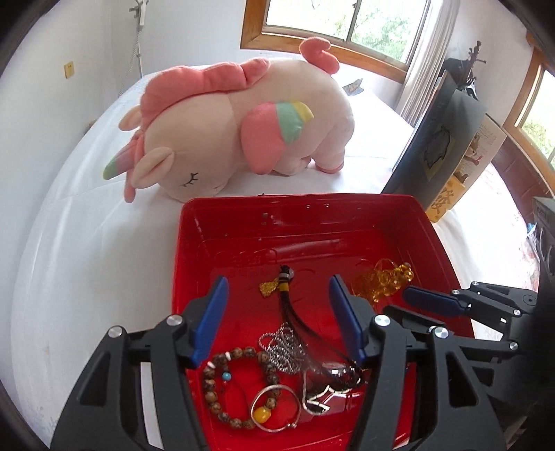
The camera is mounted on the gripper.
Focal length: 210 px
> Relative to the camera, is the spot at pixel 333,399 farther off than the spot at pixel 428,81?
No.
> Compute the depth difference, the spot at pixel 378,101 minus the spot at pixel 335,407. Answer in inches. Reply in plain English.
I'd say 19.8 in.
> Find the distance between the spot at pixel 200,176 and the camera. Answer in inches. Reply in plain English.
It's 7.5 in away.
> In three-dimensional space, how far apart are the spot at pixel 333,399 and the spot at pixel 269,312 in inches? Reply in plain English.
Just about 4.2 in.
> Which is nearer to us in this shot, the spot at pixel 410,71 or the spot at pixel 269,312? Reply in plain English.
The spot at pixel 269,312 is closer to the camera.
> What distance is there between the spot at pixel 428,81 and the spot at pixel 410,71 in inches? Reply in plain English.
I'd say 7.7 in.
